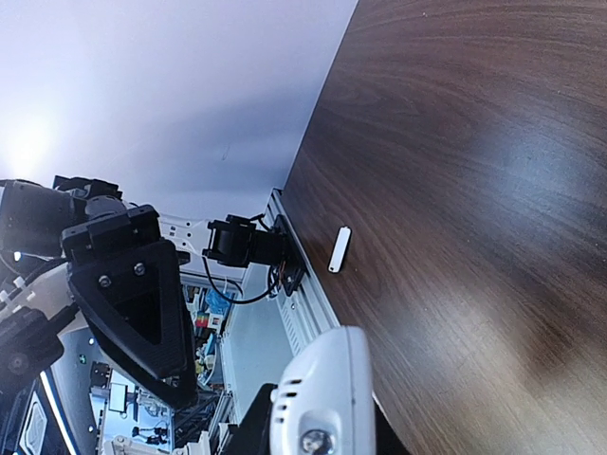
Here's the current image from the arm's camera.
Would you say pixel (229, 356) lies more than 530 millimeters from where the camera is?
1. No
2. Yes
2. Yes
Pixel (554, 30) is how far from the camera?
1. 842 millimeters
2. 176 millimeters
3. 385 millimeters
2. 176 millimeters
Compared with pixel (280, 283), is pixel (304, 280) closer to the camera?
1. Yes
2. No
1. Yes
